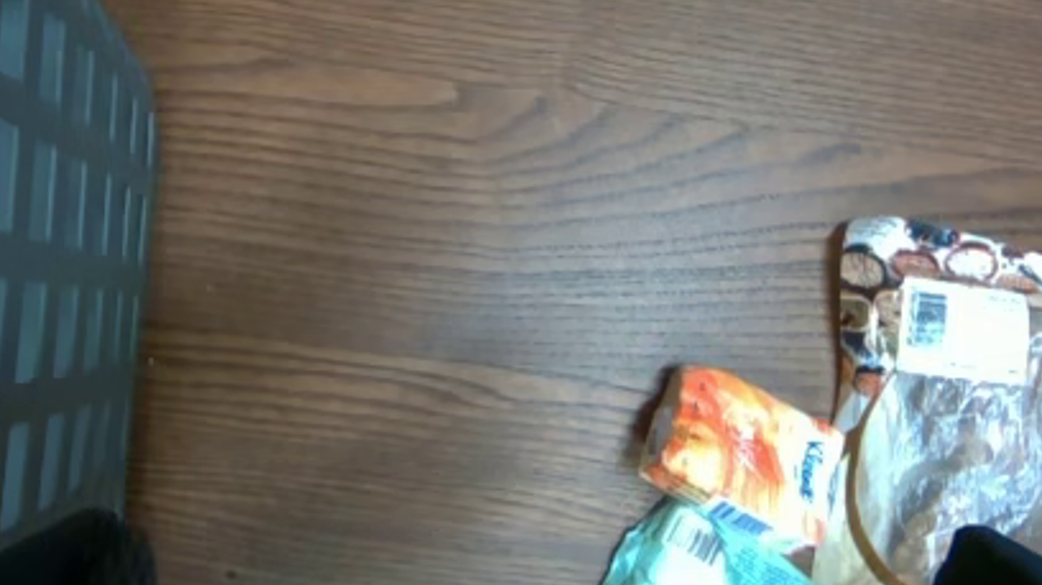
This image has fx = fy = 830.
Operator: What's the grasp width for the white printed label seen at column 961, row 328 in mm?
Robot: 50 millimetres
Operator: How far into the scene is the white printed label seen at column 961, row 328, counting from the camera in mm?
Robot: 342 millimetres
